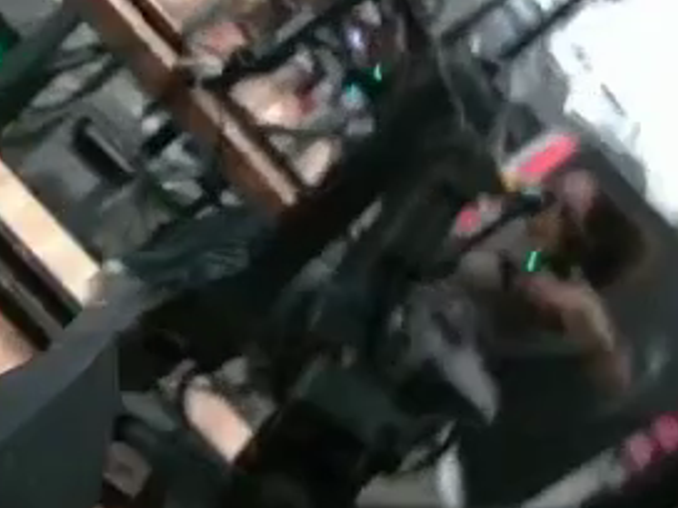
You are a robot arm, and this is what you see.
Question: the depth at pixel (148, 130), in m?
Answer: 2.981 metres

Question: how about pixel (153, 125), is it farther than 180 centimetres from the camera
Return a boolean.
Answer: True

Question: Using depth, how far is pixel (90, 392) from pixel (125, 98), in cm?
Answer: 308.6 centimetres

